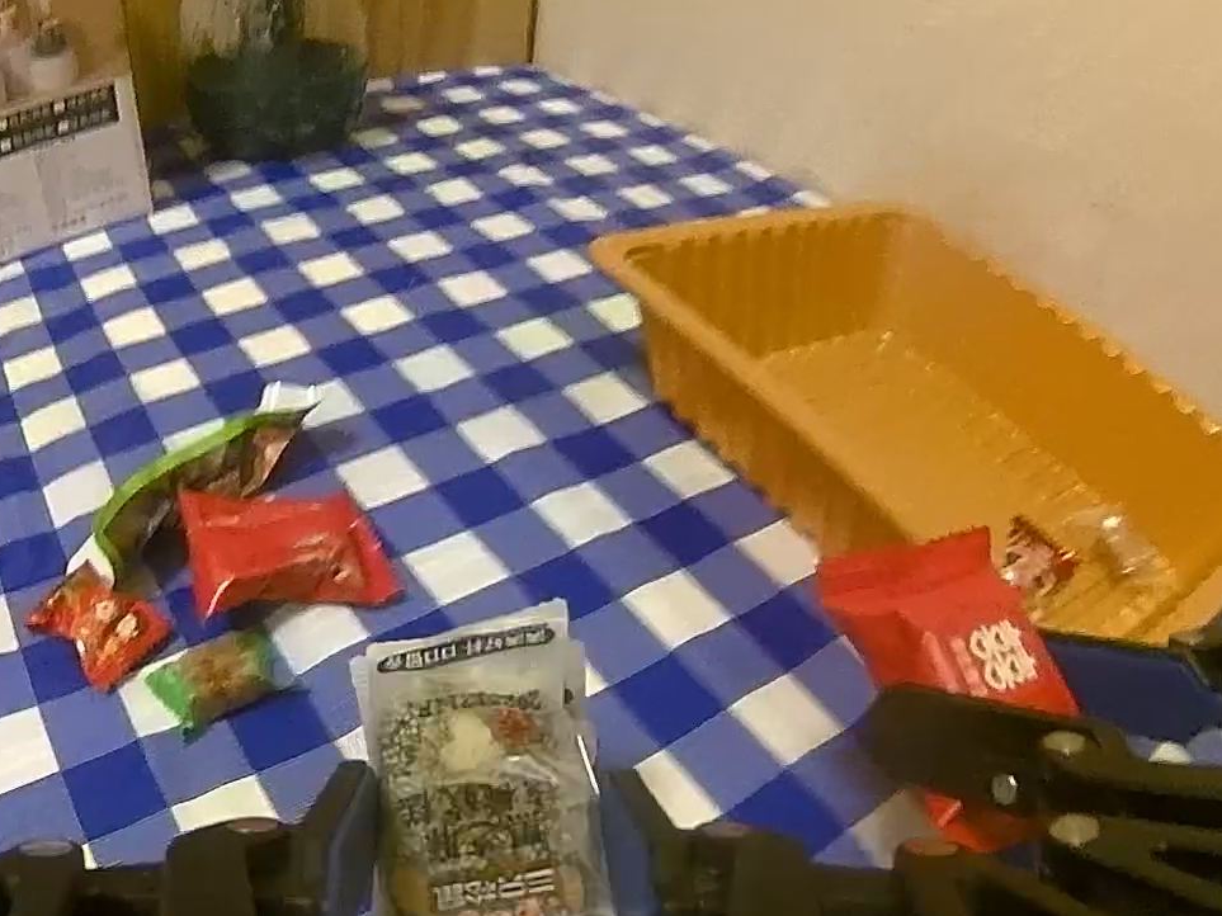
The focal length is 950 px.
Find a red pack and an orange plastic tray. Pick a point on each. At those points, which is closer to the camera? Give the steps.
Red pack: pixel (248, 547), depth ≈ 29.6 cm
Orange plastic tray: pixel (874, 374), depth ≈ 43.3 cm
Compare the depths: 29.6 < 43.3
Closer: red pack
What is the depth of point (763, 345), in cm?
43.3
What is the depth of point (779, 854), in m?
0.09
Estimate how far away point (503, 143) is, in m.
0.62
